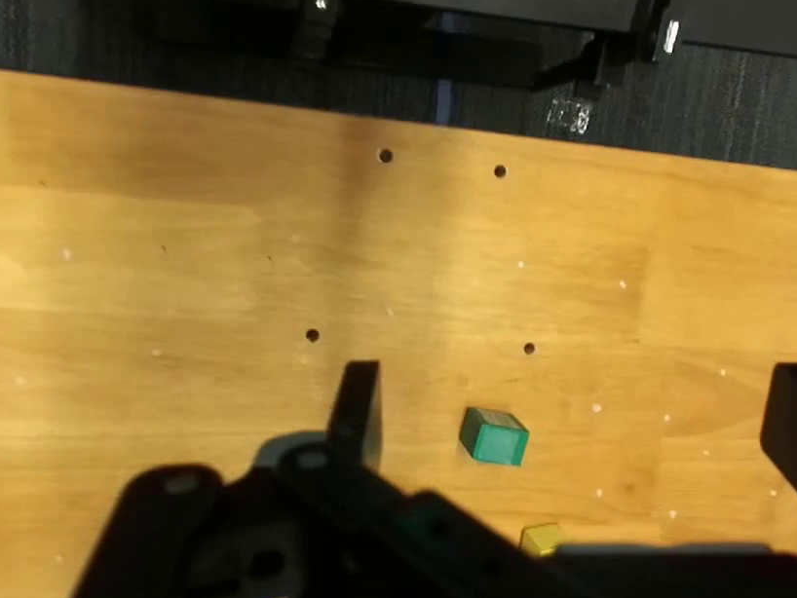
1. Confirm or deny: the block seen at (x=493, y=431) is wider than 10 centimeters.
nope
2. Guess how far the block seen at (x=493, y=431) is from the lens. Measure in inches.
20.4
